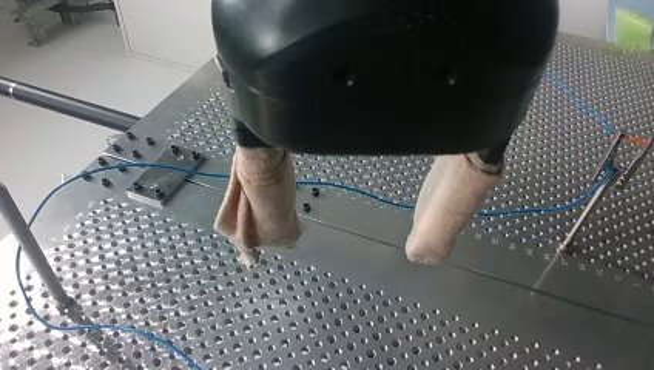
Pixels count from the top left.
Between the slim upright metal post at (30, 247) and the point at (88, 238), the one that comes first in depth is the slim upright metal post at (30, 247).
Checking the small bolted metal plate at (158, 176) against the perforated metal bench at (309, 324), the farther from the camera turns out to be the small bolted metal plate.
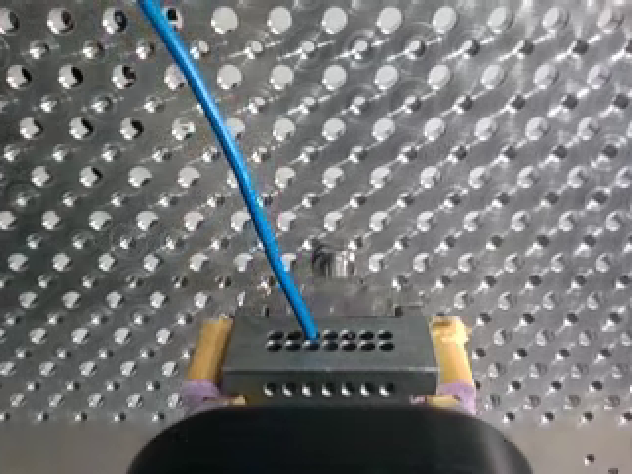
Between the point at (135, 50) and the point at (58, 265), the one that comes first in depth is the point at (135, 50).
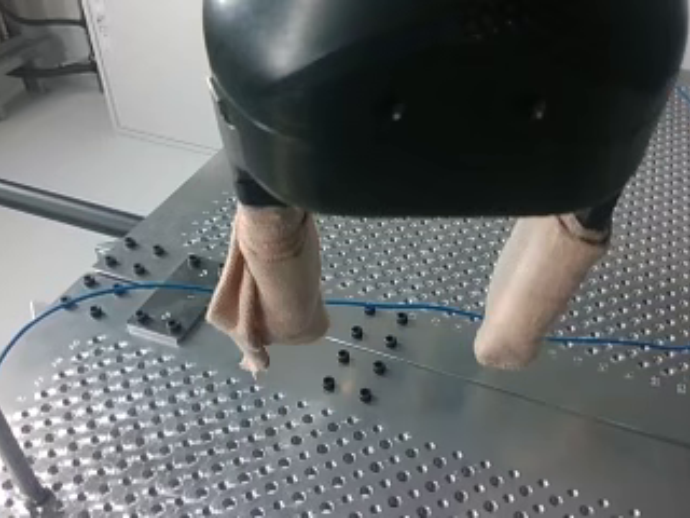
Between the point at (533, 387) and the point at (50, 182), the one that comes first in depth is the point at (533, 387).
